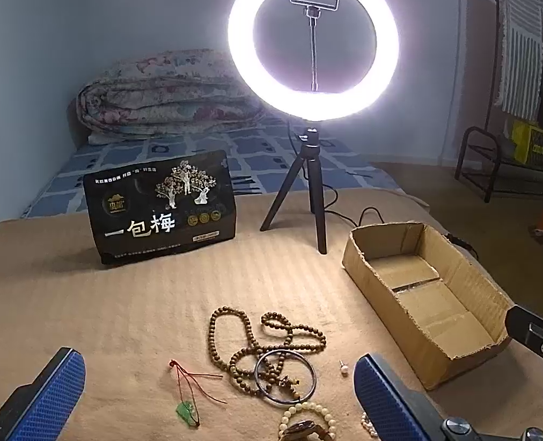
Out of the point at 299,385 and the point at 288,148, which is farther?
the point at 288,148

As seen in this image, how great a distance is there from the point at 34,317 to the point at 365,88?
0.60 m

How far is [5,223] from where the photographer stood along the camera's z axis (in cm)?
54.6

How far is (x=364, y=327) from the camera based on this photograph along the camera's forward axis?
0.41 metres

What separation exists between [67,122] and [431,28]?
208.6 cm

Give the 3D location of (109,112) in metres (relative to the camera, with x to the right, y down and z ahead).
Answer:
(-0.572, -0.414, 1.066)

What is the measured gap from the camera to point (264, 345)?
0.38 meters

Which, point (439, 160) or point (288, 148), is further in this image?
point (439, 160)

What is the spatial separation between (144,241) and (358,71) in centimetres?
43.0

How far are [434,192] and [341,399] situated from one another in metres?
1.68

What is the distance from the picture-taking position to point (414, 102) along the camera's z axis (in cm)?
192.2

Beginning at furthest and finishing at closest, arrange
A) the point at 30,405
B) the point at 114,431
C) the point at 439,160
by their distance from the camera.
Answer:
the point at 439,160, the point at 114,431, the point at 30,405

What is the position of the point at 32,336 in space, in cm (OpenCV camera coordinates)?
(-31.3, 14.9, 33.5)

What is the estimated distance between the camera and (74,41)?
3.275 ft

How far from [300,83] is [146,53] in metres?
1.18

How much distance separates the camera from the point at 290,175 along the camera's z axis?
1.872 ft

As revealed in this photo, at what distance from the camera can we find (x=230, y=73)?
44.91 inches

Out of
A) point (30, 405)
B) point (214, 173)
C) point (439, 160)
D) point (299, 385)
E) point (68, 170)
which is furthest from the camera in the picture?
point (439, 160)

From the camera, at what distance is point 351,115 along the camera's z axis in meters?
0.51

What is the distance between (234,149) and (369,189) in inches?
18.52

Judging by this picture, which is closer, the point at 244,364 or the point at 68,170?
the point at 244,364

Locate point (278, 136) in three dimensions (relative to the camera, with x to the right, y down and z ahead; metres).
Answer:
(0.031, -0.318, 1.221)

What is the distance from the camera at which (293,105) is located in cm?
48.9
